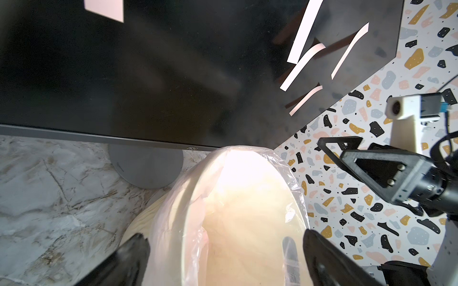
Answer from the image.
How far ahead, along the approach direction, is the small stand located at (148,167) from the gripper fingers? roughly 29.7 cm
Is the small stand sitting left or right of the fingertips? left
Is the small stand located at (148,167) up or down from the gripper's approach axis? down
